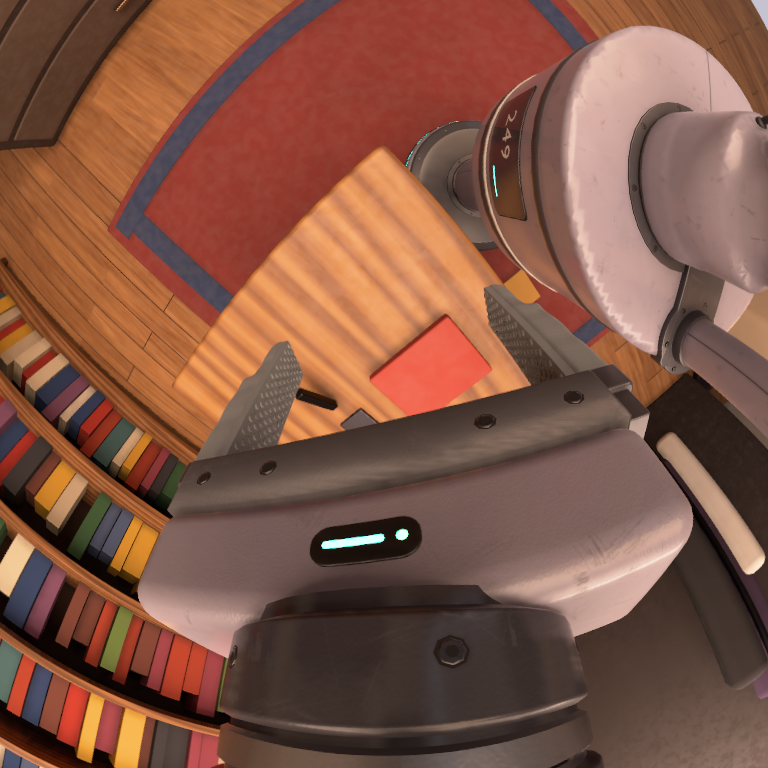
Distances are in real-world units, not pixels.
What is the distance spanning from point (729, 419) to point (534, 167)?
197.6 centimetres

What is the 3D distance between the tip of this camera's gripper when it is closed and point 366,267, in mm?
368

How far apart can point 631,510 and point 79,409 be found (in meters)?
1.956

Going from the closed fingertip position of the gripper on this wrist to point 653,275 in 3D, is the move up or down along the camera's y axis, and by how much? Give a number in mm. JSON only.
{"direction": "up", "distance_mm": 67}

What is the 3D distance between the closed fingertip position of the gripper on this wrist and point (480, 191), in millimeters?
318

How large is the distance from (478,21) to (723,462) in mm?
2214

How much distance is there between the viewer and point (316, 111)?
2.918 feet

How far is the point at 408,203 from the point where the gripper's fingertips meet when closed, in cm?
37.3

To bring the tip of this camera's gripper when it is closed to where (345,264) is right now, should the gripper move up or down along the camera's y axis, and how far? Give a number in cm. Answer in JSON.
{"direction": "up", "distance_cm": 16.1}

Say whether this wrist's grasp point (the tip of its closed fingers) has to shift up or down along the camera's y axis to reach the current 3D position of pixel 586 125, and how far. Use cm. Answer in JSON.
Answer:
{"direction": "up", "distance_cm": 15.8}

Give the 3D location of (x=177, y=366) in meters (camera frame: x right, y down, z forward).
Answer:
(-0.988, -0.084, 1.413)

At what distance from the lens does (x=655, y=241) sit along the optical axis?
20.3cm

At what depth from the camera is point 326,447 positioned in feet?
0.249

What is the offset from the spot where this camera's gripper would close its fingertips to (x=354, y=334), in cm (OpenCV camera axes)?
(-5.3, -5.6, 39.2)

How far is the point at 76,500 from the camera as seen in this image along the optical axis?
3.300 ft

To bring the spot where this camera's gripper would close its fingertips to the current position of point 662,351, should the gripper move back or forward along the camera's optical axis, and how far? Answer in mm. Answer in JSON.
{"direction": "forward", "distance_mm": 69}

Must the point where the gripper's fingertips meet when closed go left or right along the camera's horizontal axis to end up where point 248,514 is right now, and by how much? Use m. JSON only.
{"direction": "left", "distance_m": 0.031}

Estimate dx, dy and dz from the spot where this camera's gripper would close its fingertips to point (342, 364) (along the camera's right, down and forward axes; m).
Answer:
(-0.077, -0.007, 0.421)

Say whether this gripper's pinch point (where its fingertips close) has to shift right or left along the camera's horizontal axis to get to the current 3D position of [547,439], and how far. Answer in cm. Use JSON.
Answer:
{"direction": "right", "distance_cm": 2.8}

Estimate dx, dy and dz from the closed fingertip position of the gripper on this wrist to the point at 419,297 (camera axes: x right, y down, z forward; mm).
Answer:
(56, -114, 360)
